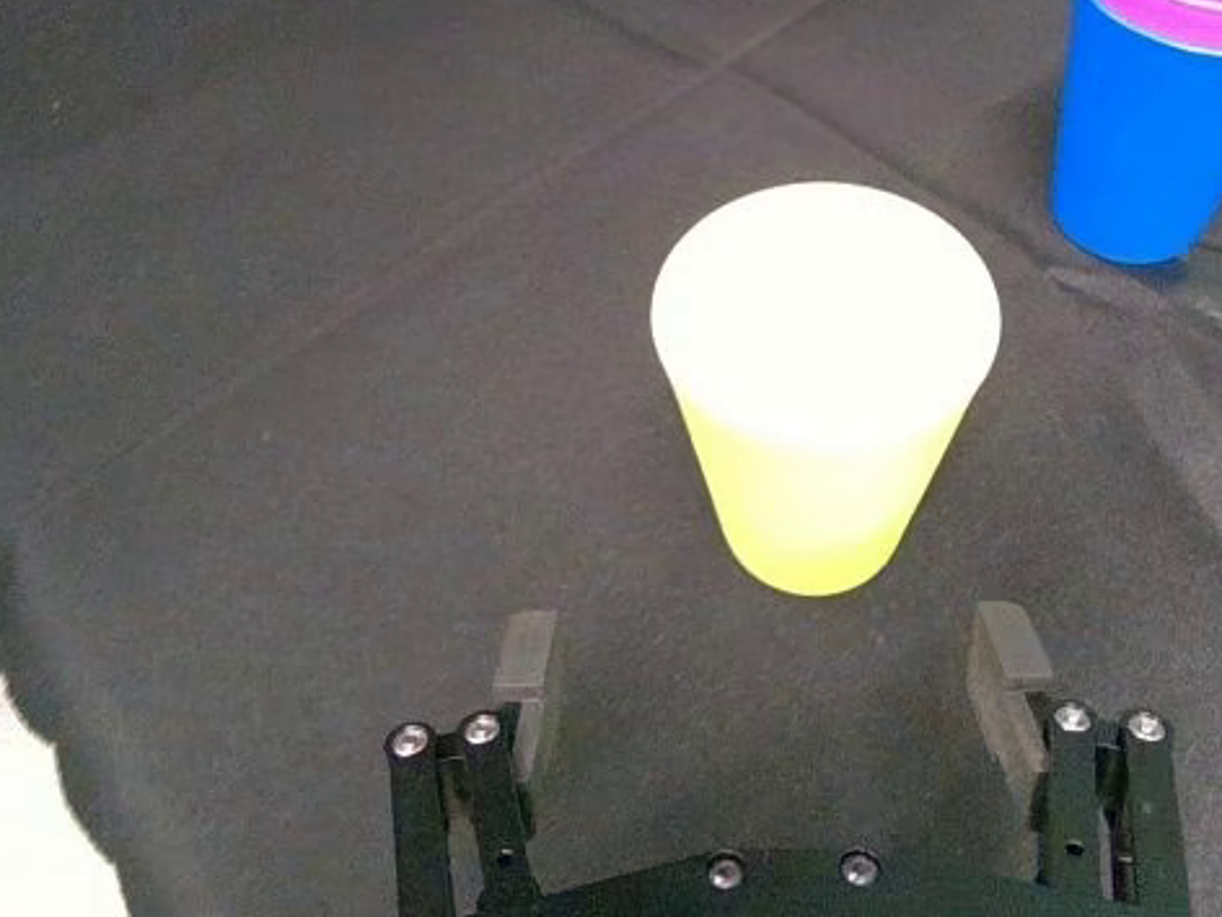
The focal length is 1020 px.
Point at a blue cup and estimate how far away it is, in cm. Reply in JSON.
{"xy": [1166, 120], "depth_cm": 25.2}
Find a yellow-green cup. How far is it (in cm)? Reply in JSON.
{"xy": [855, 397], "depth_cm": 17.8}
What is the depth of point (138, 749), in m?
0.225
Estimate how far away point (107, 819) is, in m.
0.217
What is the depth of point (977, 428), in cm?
26.7
